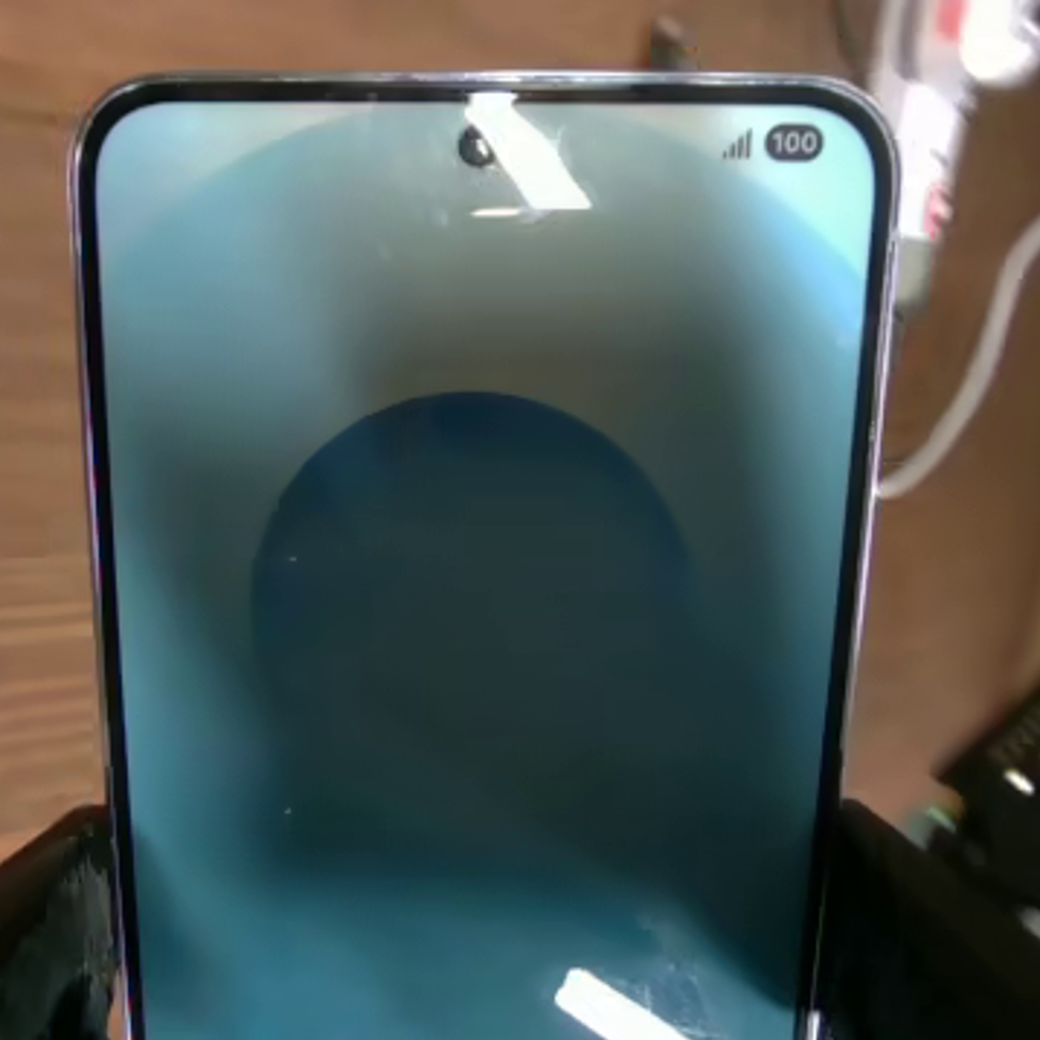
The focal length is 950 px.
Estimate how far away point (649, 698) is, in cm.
8.8
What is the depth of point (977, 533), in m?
0.686
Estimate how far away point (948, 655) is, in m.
0.719
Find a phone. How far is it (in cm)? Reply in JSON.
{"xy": [486, 309], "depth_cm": 8.1}
